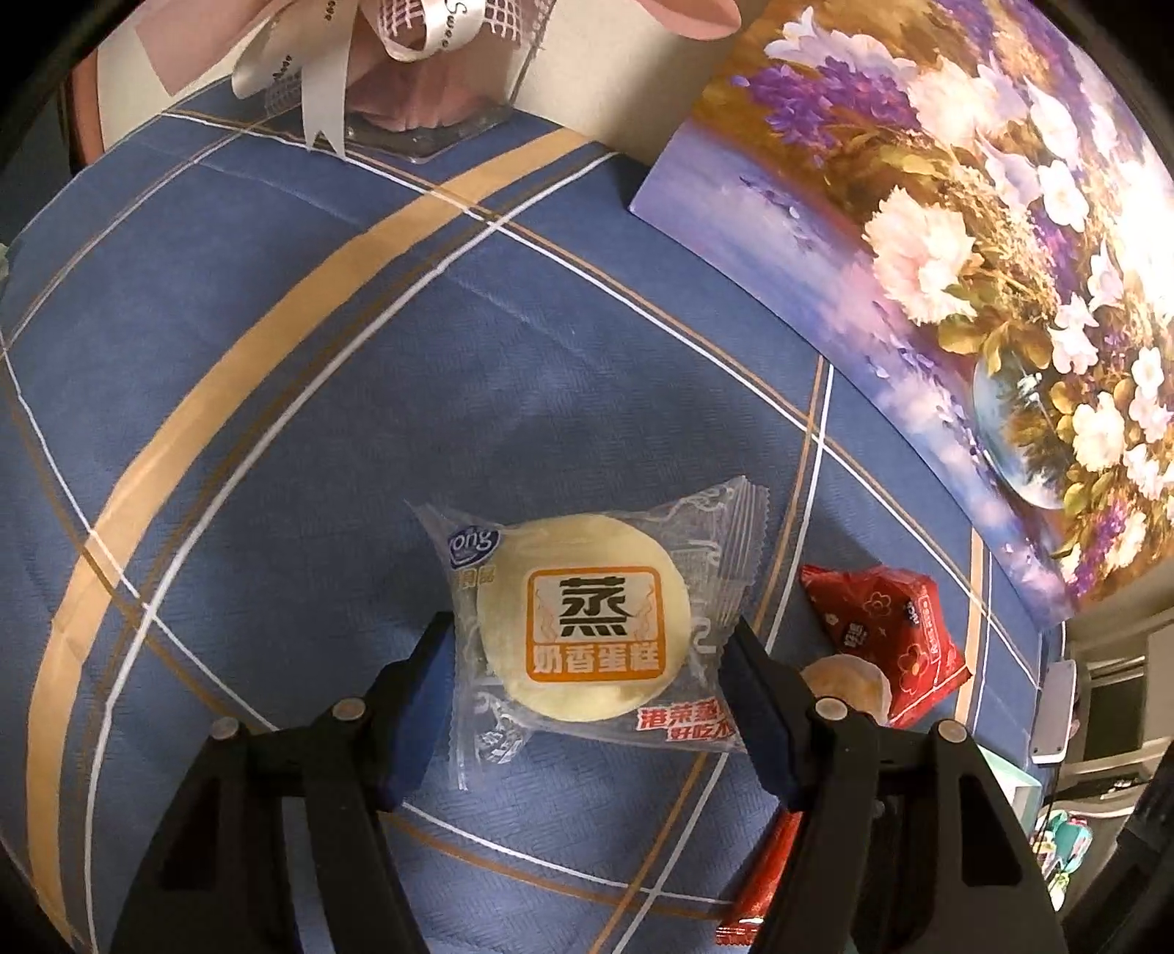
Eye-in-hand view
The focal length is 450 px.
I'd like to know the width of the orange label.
About 0.030 m
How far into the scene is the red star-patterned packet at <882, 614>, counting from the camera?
About 0.150 m
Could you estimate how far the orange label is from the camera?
About 0.094 m
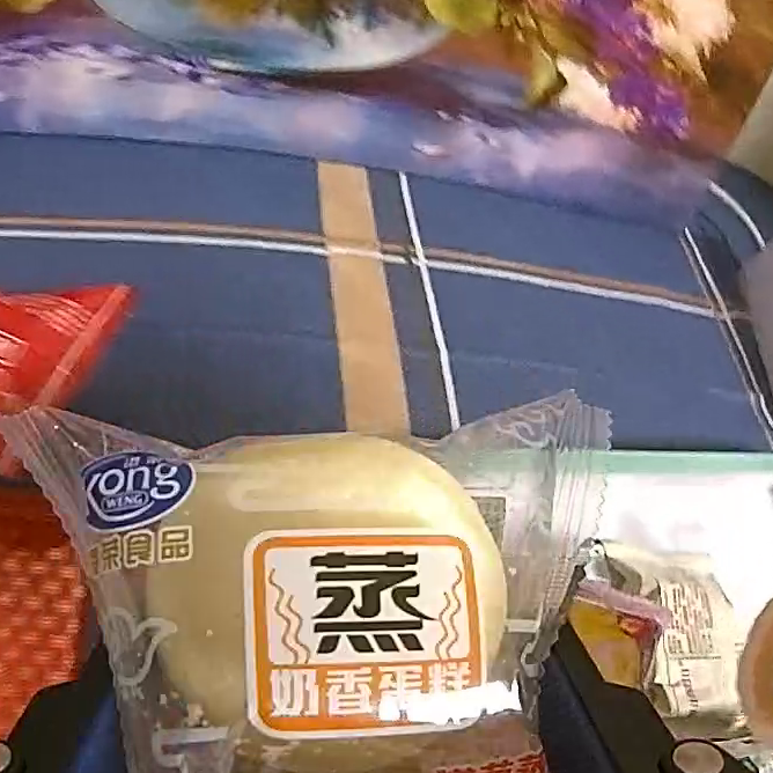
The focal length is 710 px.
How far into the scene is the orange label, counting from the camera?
About 0.091 m
